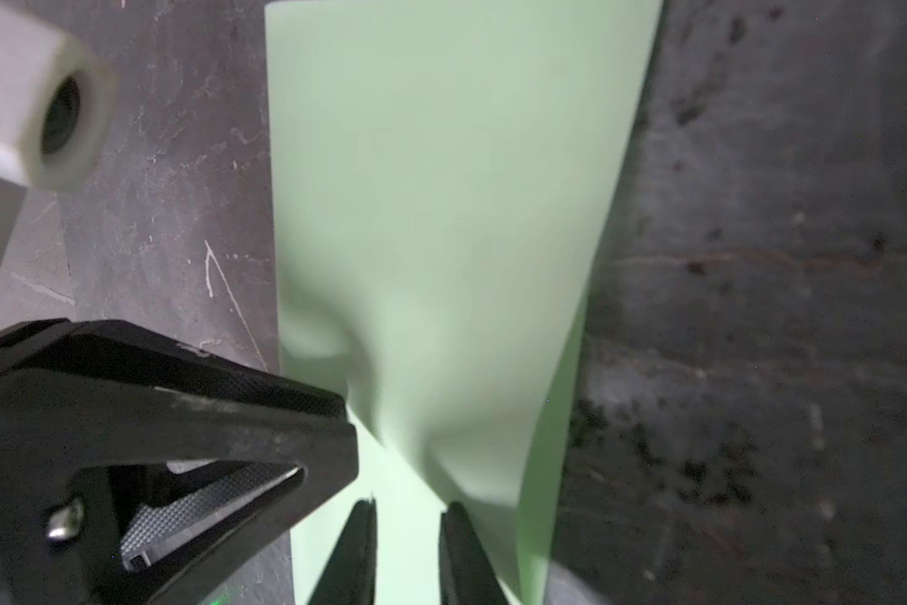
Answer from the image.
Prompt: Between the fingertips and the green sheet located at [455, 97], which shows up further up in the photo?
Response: the green sheet located at [455, 97]

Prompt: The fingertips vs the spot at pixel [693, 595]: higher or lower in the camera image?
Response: higher

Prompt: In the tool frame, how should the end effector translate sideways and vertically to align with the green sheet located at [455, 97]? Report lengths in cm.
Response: 1.1 cm right / 8.2 cm up

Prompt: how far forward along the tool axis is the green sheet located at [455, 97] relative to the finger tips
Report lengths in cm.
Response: ~3.0 cm

